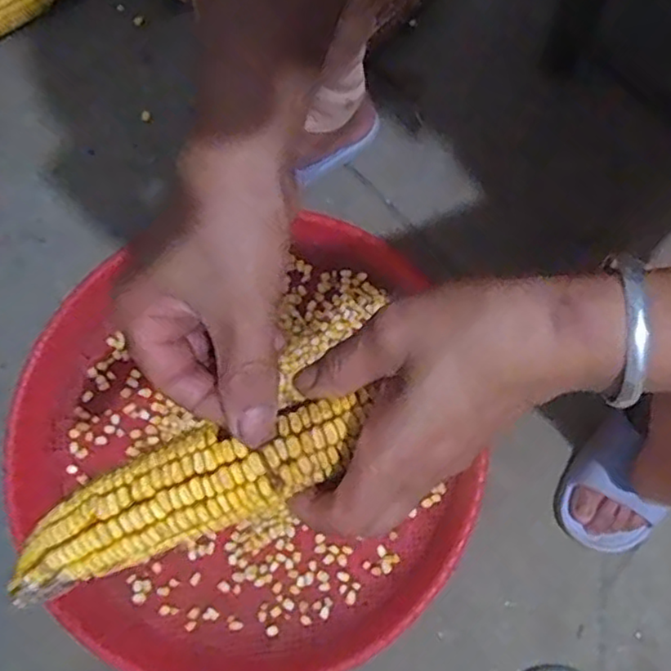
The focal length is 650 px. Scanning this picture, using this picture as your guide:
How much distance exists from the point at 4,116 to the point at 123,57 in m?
0.157

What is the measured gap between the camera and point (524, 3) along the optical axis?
2.413 feet

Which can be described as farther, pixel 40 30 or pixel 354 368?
pixel 40 30

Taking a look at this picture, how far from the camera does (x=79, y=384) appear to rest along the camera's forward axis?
2.467 ft

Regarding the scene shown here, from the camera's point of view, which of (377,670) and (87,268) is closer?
(377,670)

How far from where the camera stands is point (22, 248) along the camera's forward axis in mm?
788

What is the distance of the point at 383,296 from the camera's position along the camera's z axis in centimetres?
73.9

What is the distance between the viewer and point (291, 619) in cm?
69.6

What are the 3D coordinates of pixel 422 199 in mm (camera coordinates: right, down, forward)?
(106, -164, 765)

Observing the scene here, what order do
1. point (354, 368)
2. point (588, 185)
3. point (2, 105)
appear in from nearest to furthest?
point (354, 368) < point (588, 185) < point (2, 105)

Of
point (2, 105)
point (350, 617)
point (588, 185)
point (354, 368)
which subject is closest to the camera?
point (354, 368)

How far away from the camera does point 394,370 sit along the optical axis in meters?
0.266

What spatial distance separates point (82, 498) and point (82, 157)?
0.618m

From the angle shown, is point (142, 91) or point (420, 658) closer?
point (420, 658)

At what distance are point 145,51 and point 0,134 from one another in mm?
197

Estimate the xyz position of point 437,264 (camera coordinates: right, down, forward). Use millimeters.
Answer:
(123, -85, 755)

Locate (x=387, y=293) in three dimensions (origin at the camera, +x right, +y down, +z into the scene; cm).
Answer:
(6.3, -4.9, 74.2)

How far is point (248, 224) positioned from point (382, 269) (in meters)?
0.488

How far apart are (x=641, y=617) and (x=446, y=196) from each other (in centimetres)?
50.9

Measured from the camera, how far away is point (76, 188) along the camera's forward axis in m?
0.809

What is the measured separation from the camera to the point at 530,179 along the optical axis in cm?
75.2

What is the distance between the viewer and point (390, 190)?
768mm

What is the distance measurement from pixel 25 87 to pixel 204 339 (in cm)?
67.5
